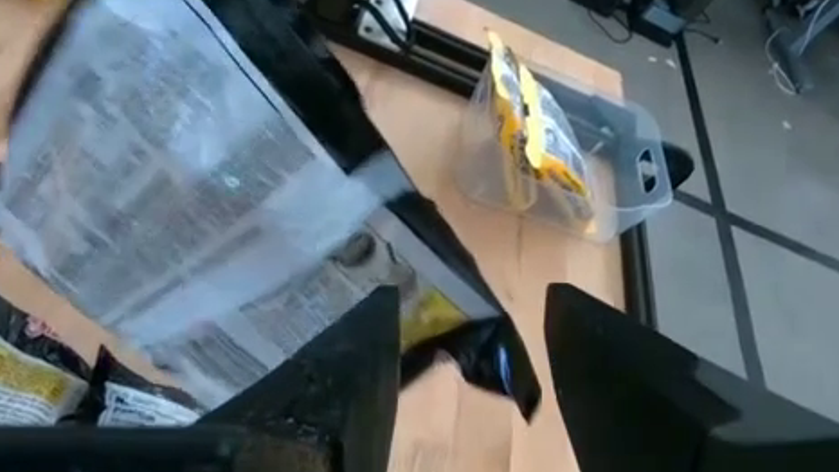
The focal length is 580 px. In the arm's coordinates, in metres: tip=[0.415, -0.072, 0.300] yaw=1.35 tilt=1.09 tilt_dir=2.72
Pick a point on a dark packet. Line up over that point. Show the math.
Dark packet: at (126, 400)
Going straight down, the gripper lands at: (449, 329)
Offset right in the picture ≈ -0.074 m
Offset up in the picture ≈ 0.047 m (as if seen from straight overhead; perspective puts the point's pixel below the landing spot)
Picture right, in the arm's axes = (cos(yaw), sin(yaw)) = (cos(1.35), sin(1.35)) = (0.219, 0.976)
Picture up, in the arm's axes = (-sin(yaw), cos(yaw)) = (-0.976, 0.219)
Move = offset right * picture right + offset up * picture up = -0.074 * (0.219, 0.976) + 0.047 * (-0.976, 0.219) = (-0.062, -0.062) m
Goal = tip + move = (0.415, -0.072) + (-0.062, -0.062) = (0.353, -0.134) m
Distance to move = sqrt((-0.062)^2 + (-0.062)^2) = 0.088 m
Lined up already (within 0.02 m)? 0.088 >= 0.02, so no
